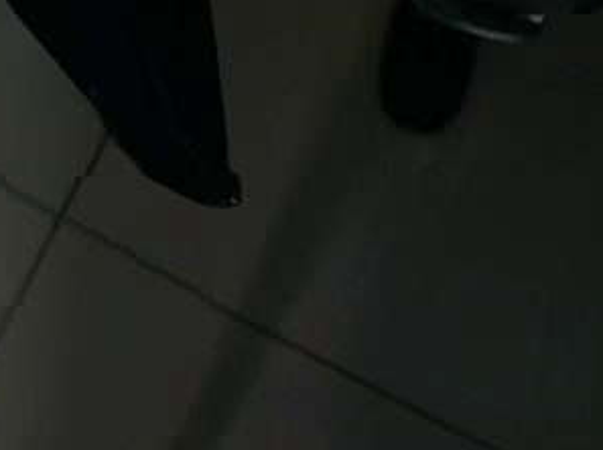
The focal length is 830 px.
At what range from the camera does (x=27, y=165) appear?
2.429 feet

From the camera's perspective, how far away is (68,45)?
81 millimetres

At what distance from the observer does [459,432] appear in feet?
2.236

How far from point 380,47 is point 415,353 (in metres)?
0.262

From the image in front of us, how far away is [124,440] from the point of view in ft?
2.303

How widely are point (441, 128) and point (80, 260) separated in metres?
0.327

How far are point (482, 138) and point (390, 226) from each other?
0.107m

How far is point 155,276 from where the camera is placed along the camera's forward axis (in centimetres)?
71.4

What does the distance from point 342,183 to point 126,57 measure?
622 millimetres

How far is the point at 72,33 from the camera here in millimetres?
79

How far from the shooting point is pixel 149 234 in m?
0.719

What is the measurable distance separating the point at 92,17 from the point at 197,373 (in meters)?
0.645

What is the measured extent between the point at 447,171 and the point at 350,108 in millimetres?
98

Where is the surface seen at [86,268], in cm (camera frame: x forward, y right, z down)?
(72.3, -18.0, 3.8)

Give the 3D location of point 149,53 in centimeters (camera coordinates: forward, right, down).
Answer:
(8.2, -1.4, -1.6)

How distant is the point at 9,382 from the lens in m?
0.718

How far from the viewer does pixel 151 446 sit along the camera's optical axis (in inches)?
27.51

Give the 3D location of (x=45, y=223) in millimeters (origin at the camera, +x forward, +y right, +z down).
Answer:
(732, -215, 0)
